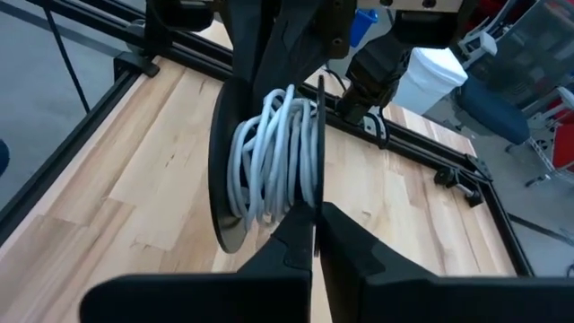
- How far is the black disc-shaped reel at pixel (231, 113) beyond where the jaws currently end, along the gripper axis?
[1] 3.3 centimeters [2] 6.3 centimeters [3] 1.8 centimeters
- 3
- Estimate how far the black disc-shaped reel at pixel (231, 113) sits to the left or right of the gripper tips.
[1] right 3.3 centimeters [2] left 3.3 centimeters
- 2
